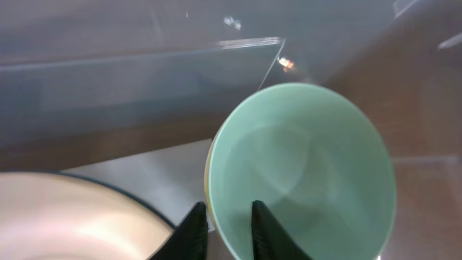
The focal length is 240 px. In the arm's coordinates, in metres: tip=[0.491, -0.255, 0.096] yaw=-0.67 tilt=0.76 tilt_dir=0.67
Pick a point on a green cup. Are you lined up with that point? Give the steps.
Green cup: pixel (299, 158)
Spot straight below the gripper: (216, 209)
Gap right in the image ≈ 0.074 m
Gap up in the image ≈ 0.037 m
Image right, in the arm's axes = (cos(yaw), sin(yaw)) = (cos(-0.67), sin(-0.67)) = (0.784, -0.621)
Image up, in the arm's axes = (-sin(yaw), cos(yaw)) = (0.621, 0.784)
Move = gap right × image right + gap up × image up = 0.074 × (0.784, -0.621) + 0.037 × (0.621, 0.784) = (0.081, -0.017) m
Goal = tip + move = (0.491, -0.255) + (0.081, -0.017) = (0.572, -0.272) m
Distance to move = √(0.081² + (-0.017)²) = 0.083 m
Lined up (within 0.02 m)? 0.083 ≥ 0.02, so no
